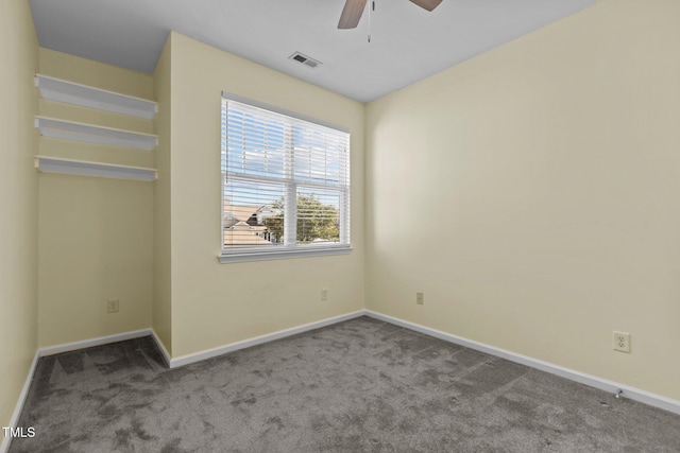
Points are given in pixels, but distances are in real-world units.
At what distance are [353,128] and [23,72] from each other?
281 centimetres

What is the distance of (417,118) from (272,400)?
2874 millimetres

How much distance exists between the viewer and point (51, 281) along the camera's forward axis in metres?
2.75

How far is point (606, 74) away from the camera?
7.09 ft

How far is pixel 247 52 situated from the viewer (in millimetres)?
2807

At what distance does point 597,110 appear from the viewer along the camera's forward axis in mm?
2199

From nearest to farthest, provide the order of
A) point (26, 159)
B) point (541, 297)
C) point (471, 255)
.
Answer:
point (26, 159) < point (541, 297) < point (471, 255)

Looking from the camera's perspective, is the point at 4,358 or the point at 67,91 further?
the point at 67,91

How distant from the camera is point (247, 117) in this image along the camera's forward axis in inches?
118

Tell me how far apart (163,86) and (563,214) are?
3396 millimetres

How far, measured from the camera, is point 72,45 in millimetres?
2646

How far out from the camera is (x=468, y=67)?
9.64ft

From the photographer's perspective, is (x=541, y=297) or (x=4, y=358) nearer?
(x=4, y=358)

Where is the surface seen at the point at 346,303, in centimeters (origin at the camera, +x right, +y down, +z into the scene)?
(8, 91, 379)

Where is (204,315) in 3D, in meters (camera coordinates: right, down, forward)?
(-1.13, 0.75, 2.70)

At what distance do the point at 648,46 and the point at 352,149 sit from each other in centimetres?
256

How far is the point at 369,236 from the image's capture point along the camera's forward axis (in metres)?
3.93

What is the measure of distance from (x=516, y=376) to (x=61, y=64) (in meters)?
4.47

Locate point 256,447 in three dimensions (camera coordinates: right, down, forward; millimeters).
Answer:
(-420, 1114, 1625)

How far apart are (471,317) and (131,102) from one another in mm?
3640

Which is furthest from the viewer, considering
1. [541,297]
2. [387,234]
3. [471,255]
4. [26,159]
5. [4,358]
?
[387,234]

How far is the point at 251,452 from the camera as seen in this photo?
159 centimetres

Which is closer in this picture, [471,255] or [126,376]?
[126,376]
